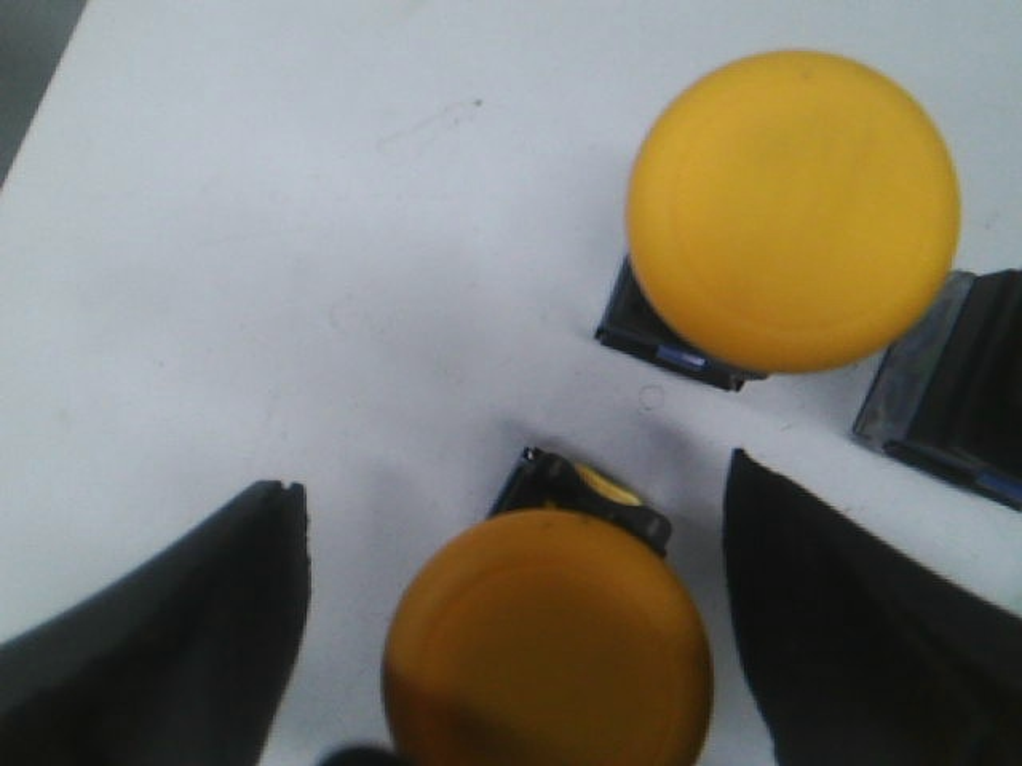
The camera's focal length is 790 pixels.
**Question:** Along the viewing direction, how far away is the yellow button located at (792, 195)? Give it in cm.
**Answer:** 9.2 cm

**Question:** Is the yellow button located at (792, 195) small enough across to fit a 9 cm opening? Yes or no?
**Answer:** Yes

